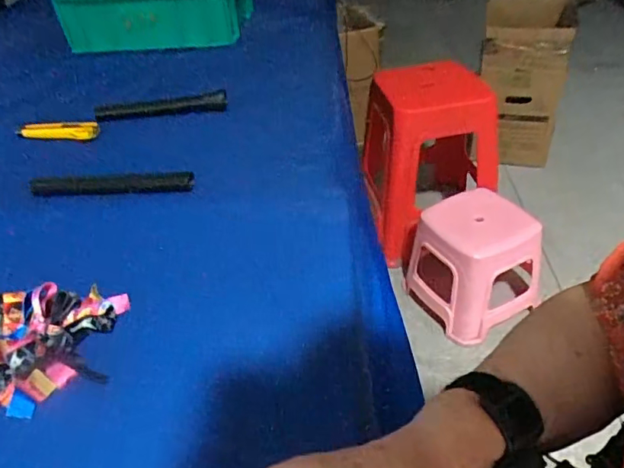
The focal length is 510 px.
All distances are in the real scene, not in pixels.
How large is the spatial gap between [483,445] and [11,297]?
17.48 inches

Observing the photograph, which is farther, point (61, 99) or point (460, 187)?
point (460, 187)

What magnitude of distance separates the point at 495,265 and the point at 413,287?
23.8cm

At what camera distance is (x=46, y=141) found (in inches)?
33.08

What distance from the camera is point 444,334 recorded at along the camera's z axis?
1.338 m

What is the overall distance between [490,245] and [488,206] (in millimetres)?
137

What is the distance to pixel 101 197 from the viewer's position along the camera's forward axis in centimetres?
69.4

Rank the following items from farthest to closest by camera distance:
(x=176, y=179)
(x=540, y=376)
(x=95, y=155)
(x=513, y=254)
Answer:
(x=513, y=254), (x=95, y=155), (x=176, y=179), (x=540, y=376)

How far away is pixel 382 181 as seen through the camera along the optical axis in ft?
4.752

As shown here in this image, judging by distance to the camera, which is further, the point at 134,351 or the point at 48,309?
the point at 134,351

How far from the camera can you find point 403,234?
1.543 metres

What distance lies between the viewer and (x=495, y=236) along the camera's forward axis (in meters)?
1.246

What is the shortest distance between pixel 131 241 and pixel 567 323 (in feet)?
1.914

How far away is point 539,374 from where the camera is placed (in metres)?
0.316

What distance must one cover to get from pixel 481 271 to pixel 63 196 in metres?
0.946

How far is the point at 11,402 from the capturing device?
43.4 cm

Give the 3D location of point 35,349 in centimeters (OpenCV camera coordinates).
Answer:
(-24.1, 10.1, 44.8)

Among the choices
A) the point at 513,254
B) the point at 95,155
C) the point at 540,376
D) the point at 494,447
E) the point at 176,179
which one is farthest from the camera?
the point at 513,254

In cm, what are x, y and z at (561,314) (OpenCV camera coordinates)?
(18.1, 5.8, 36.1)

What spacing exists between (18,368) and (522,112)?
1758 millimetres

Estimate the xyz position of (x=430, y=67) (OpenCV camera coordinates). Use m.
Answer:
(0.363, -0.507, 1.534)

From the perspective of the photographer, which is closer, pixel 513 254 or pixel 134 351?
pixel 134 351

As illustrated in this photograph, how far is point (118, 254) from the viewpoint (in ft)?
2.440
